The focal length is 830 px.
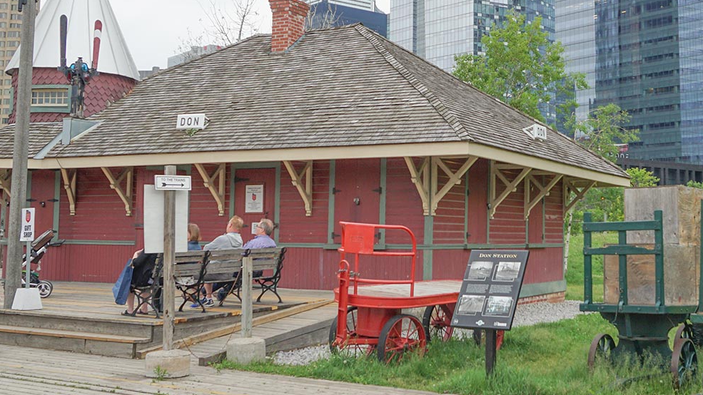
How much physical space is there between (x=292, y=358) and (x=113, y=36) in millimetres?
16073

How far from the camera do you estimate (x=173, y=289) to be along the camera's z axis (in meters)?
10.1

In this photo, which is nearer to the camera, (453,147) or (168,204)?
(168,204)

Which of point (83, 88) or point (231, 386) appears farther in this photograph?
point (83, 88)

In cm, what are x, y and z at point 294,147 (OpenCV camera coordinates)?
(-106, -96, 1588)

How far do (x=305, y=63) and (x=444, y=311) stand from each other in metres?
9.76

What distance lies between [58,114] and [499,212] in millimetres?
12316

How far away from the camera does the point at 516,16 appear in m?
32.6

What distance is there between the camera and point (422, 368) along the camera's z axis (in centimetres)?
980

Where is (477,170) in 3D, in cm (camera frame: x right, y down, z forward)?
(262, -56, 1704)

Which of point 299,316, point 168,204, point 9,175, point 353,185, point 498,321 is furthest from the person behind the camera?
point 9,175

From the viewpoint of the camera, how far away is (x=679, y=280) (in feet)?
28.3

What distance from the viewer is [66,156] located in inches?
758

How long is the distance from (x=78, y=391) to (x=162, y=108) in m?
12.1

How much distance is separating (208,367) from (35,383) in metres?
1.94

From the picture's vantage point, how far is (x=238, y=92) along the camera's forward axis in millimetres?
19834

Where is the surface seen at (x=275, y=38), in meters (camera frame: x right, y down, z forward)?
(-1.97, -4.16, 21.63)

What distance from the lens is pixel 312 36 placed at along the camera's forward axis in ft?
70.6

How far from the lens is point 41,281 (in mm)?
17289

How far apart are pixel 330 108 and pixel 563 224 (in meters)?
7.38

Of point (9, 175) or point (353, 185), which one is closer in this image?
point (353, 185)

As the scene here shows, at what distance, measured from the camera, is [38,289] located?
14.2 m

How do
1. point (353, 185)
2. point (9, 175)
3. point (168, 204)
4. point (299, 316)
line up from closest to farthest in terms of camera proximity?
point (168, 204) → point (299, 316) → point (353, 185) → point (9, 175)
